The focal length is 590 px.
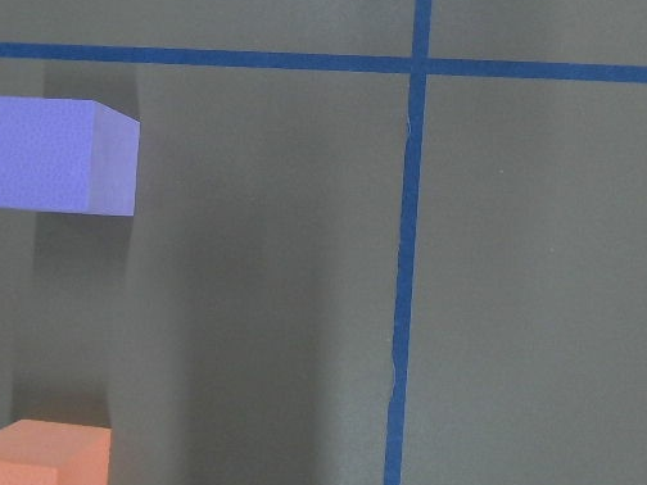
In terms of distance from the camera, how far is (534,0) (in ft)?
1.157

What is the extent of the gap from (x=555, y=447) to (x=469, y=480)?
0.180 ft

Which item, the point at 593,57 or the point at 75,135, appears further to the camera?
the point at 593,57

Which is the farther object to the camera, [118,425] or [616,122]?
[118,425]

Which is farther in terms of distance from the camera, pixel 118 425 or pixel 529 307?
pixel 118 425

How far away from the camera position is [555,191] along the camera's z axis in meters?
0.354

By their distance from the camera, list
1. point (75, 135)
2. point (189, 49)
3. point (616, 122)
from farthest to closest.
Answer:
1. point (189, 49)
2. point (616, 122)
3. point (75, 135)

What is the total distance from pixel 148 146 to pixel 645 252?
0.311 metres

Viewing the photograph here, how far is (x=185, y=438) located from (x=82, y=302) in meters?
0.108

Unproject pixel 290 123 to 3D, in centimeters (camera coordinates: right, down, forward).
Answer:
(-2.1, -7.4, 36.8)

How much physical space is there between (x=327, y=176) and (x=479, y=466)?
0.650 ft

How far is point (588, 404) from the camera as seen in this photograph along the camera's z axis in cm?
35.5

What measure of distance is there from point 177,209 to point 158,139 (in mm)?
47

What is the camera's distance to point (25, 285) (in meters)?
0.386

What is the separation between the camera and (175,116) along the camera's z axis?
375 millimetres

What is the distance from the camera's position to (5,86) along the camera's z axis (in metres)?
0.386

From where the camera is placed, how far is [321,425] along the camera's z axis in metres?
0.370

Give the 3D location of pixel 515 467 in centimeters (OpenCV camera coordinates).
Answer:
(11.5, 13.5, 36.0)

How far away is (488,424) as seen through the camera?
1.185 ft

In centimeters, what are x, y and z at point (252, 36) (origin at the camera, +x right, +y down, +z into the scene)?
(-4.5, -13.0, 36.9)

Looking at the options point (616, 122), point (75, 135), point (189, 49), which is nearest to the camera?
point (75, 135)

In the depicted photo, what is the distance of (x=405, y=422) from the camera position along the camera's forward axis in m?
0.366

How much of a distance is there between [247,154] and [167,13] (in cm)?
10.5
